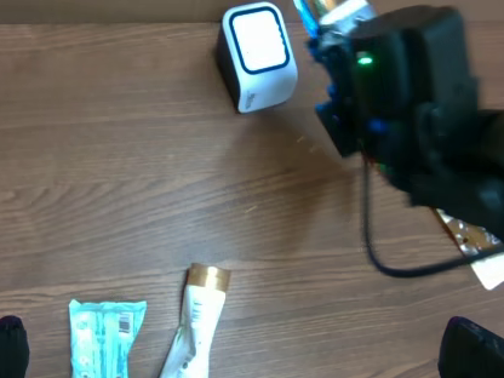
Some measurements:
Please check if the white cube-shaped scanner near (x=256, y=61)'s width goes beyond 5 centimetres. yes
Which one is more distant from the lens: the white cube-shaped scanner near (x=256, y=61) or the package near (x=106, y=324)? the white cube-shaped scanner
